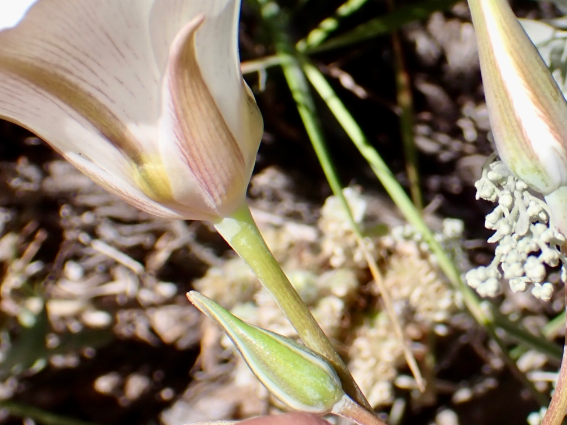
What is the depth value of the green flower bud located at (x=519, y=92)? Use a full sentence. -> The range from the camera to the green flower bud located at (x=519, y=92) is 10.4 cm.
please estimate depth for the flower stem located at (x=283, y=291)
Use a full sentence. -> The flower stem located at (x=283, y=291) is at a depth of 10.9 cm.
